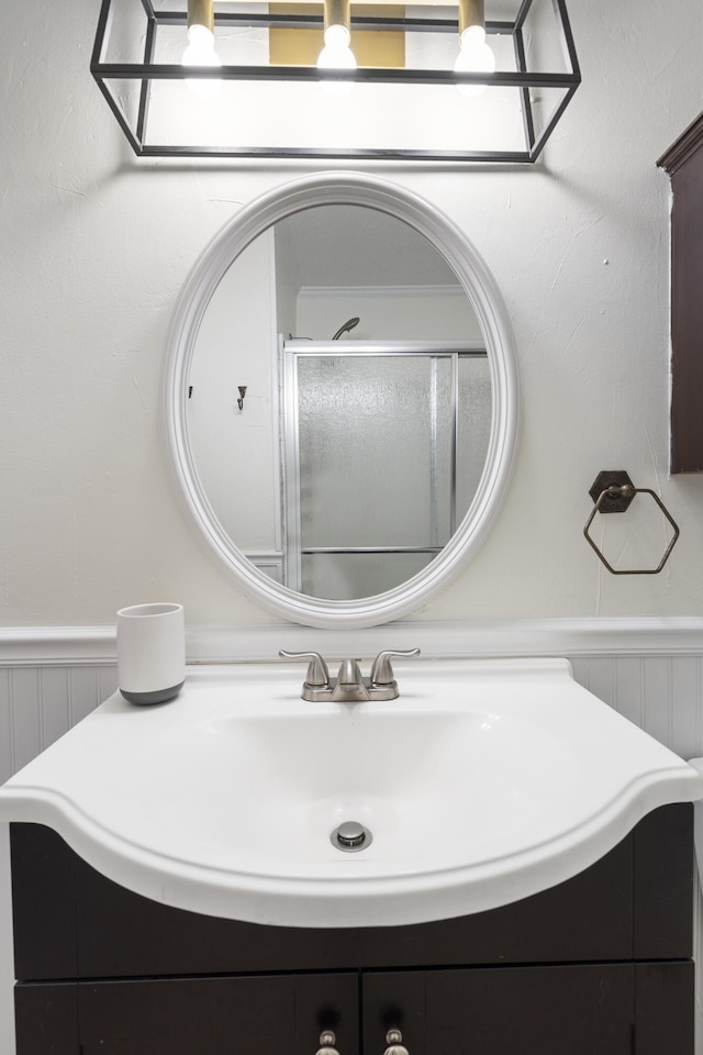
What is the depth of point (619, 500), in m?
1.000
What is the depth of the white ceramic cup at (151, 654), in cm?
82.9
